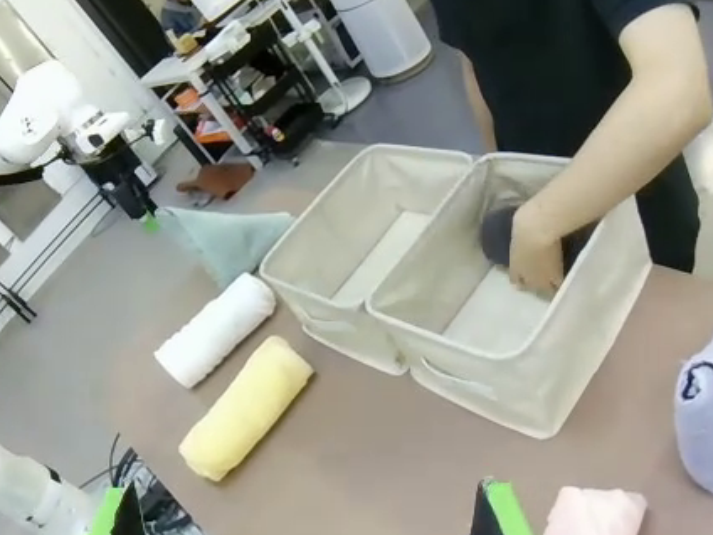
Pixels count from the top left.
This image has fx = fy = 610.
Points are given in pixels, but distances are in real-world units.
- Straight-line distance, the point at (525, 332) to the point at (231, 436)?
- Roughly 40.2cm.
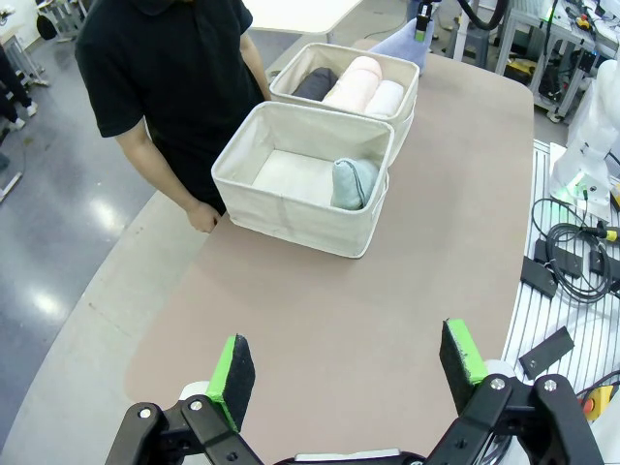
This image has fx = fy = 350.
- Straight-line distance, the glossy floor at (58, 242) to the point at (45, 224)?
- Roughly 25.8cm.
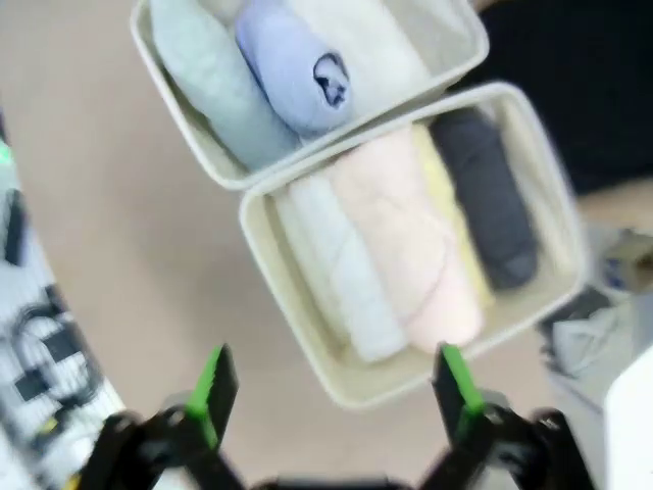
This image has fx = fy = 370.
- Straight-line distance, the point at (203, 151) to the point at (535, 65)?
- Roughly 41.2cm.
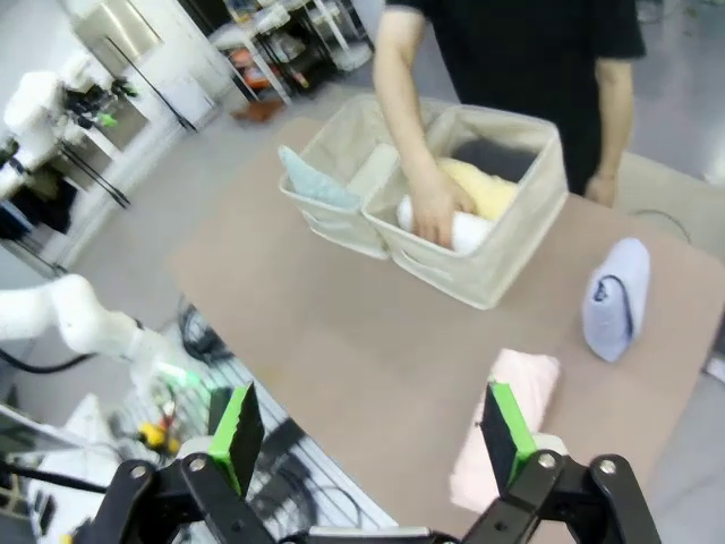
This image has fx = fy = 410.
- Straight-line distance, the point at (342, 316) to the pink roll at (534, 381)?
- Roughly 35.9cm.
